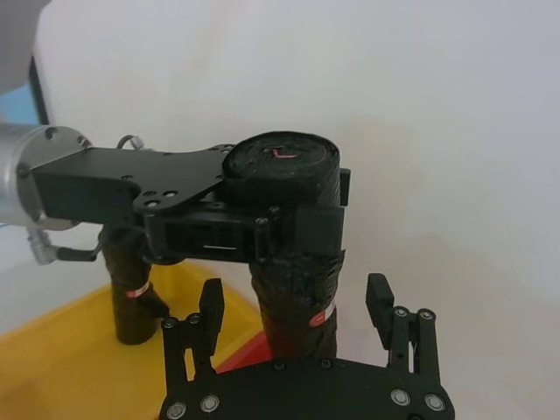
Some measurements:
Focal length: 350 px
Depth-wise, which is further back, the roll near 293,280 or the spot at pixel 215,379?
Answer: the roll near 293,280
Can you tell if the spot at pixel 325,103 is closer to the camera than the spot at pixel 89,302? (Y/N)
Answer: Y
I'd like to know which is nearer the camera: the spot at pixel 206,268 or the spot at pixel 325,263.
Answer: the spot at pixel 325,263
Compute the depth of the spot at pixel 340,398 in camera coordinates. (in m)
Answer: 0.097 metres
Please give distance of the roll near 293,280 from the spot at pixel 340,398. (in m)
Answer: 0.062 metres
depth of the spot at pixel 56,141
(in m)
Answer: 0.187 metres
